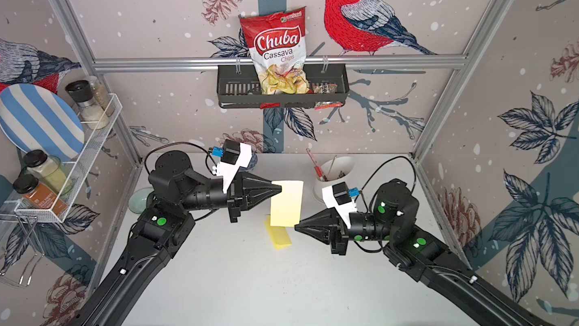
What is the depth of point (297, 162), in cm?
123.6
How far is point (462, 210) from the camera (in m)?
1.012
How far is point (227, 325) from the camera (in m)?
0.846
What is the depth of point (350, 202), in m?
0.543
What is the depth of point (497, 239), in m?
0.865
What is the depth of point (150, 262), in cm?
46.3
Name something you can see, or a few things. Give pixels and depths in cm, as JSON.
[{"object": "black cap salt shaker", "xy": [95, 119], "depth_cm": 84.7}]
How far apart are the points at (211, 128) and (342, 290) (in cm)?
76.6
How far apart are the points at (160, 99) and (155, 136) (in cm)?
18.3
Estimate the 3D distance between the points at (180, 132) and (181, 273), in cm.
56.7
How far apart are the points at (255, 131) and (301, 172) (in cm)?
25.6
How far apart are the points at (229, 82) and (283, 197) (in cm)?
54.7
